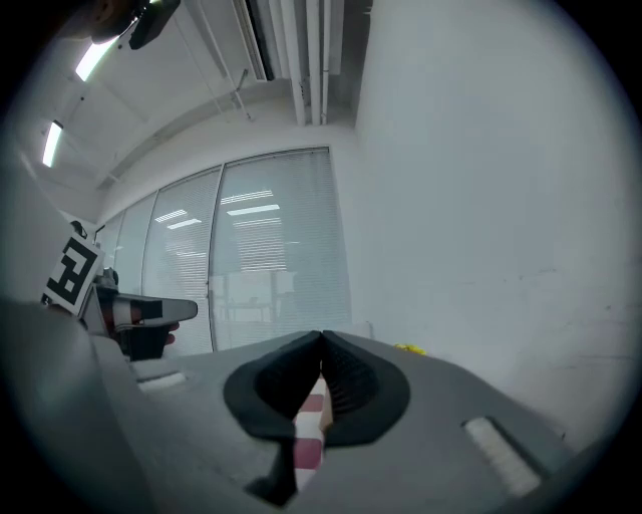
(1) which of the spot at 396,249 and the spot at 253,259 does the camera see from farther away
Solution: spot at 253,259
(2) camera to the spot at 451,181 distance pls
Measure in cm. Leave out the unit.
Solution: 38.3
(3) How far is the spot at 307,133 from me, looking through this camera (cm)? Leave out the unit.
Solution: 130.7
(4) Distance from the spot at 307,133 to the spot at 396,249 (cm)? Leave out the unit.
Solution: 144.2
